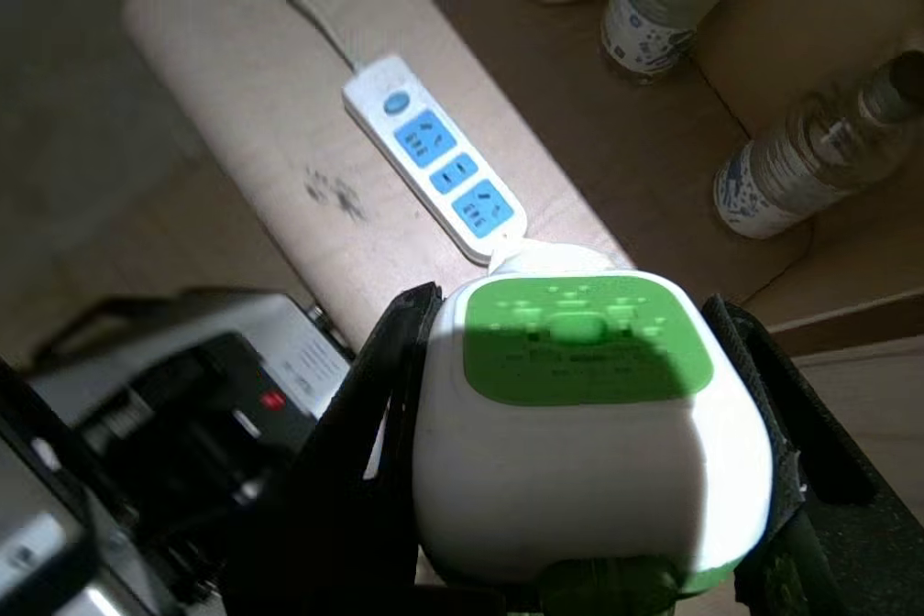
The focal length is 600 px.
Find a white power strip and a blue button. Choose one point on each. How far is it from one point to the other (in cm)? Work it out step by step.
White power strip: at (429, 149), depth ≈ 45.9 cm
Blue button: at (396, 104), depth ≈ 46.4 cm
Difference across the image ≈ 4.6 cm
Depth difference = 46.4 - 45.9 = 0.5 cm
Straight-line distance = √(difference across the image² + depth difference²) = √(4.6² + 0.5²) = 4.6 cm
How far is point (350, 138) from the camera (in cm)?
47.0
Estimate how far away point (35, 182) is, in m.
1.122
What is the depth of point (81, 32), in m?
1.186
